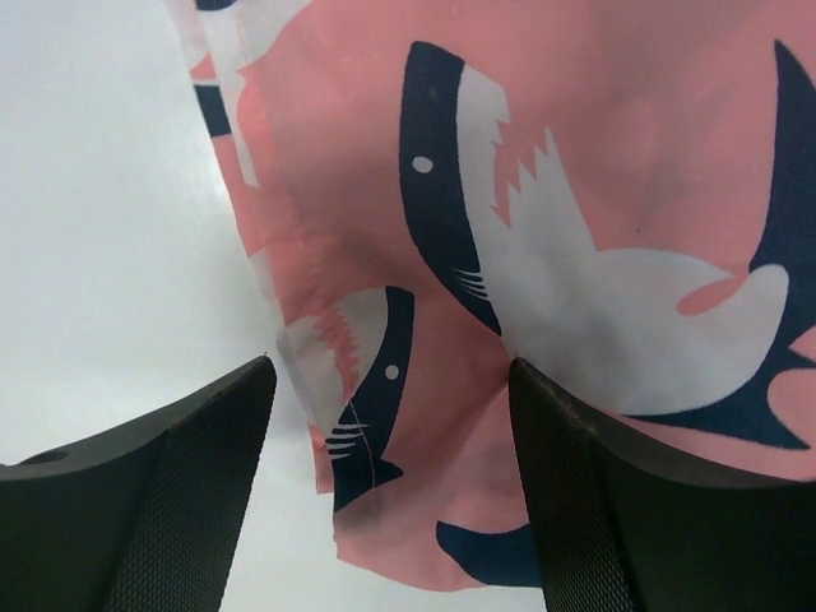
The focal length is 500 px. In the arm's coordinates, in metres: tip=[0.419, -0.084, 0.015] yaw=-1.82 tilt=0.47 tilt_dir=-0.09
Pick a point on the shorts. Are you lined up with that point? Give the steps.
Shorts: at (383, 421)
Spot straight below the gripper: (387, 366)
Error right in the picture: about -0.001 m
Error up in the picture: about -0.009 m
Picture right, in the arm's axes = (cos(yaw), sin(yaw)) = (cos(-1.82), sin(-1.82)) = (-0.247, -0.969)
Picture up, in the arm's axes = (-sin(yaw), cos(yaw)) = (0.969, -0.247)
Move = error right * picture right + error up * picture up = -0.001 * (-0.247, -0.969) + (-0.009) * (0.969, -0.247) = (-0.008, 0.003) m
New position = tip + move = (0.419, -0.084) + (-0.008, 0.003) = (0.411, -0.081) m
Distance to move = sqrt((-0.008)^2 + 0.003^2) = 0.009 m
Lined up (within 0.02 m)? 0.009 < 0.02, so yes
